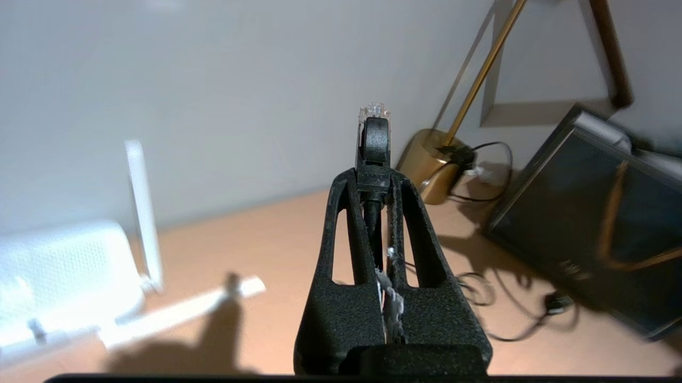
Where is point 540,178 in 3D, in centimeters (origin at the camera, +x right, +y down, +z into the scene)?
(32.7, -3.0, 56.9)

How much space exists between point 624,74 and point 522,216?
30.5 centimetres

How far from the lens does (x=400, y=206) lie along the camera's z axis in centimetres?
11.0

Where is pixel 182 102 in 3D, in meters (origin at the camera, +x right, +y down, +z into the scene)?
(-0.166, -0.100, 0.366)

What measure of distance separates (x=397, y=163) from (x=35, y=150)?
1.867ft

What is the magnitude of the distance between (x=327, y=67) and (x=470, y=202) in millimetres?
443

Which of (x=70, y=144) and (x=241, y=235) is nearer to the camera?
(x=70, y=144)

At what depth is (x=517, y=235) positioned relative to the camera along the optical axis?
0.630 m

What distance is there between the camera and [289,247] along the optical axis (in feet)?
1.737

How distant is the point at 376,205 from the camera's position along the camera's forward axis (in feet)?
0.374

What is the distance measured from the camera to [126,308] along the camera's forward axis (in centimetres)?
37.2

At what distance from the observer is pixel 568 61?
0.645m

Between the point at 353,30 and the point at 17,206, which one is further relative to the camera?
the point at 353,30

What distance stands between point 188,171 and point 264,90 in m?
0.134

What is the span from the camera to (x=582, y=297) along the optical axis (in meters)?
0.610

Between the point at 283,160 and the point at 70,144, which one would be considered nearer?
the point at 70,144

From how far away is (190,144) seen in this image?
403 mm

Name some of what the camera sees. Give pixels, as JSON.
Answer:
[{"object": "connector", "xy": [374, 113]}]
